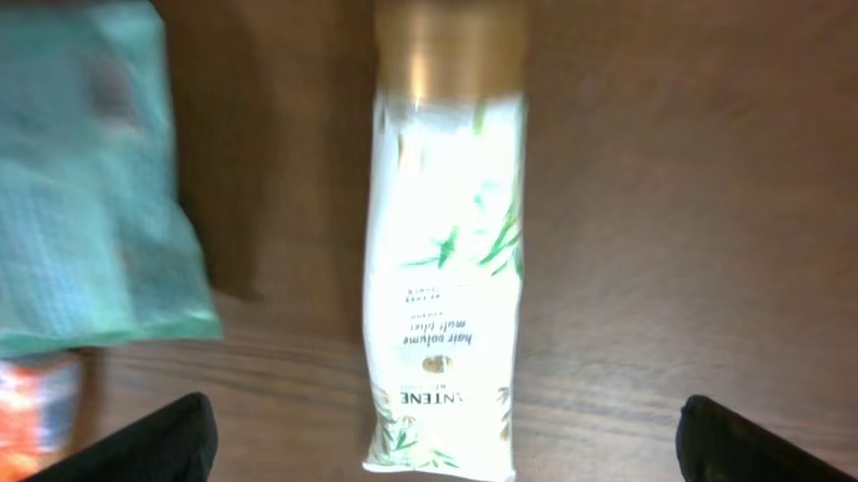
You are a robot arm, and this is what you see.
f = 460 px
Input: Robot, how far are your fingertips from the teal packet at (99,284)? No need to be exact.
Output: 13 cm
